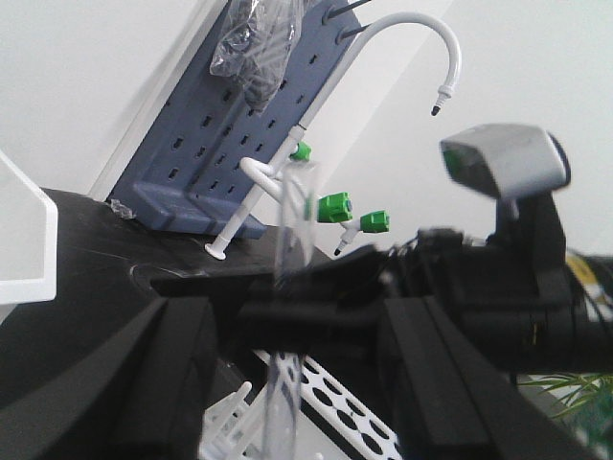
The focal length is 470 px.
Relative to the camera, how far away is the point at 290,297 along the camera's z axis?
272mm

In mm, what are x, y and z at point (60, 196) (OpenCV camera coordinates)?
(-346, -19, 692)

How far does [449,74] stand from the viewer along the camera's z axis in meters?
0.736

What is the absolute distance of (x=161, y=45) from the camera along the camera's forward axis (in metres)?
0.698

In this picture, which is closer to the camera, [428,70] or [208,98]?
[208,98]

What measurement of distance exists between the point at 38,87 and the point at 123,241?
23.2 cm

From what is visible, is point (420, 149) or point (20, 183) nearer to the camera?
point (20, 183)

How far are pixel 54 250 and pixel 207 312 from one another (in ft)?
1.099

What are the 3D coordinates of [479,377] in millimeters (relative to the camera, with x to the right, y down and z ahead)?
(33, 30, 86)

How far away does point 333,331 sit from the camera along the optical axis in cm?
25.0

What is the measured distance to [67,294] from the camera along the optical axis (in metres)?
0.499

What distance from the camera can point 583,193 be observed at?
4.047 ft

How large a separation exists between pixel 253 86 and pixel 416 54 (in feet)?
2.670

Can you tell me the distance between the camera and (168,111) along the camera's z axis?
0.754 meters

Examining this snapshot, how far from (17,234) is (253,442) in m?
0.268

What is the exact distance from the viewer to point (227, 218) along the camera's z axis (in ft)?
3.102

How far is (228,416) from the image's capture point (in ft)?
1.374

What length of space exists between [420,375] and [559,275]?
212mm

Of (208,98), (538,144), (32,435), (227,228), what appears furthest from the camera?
(227,228)

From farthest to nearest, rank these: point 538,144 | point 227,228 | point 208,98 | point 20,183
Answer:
1. point 227,228
2. point 208,98
3. point 20,183
4. point 538,144

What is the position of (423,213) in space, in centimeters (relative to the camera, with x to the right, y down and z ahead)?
(37.1, 0.9, 137.5)

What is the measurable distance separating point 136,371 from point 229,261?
2.671 feet
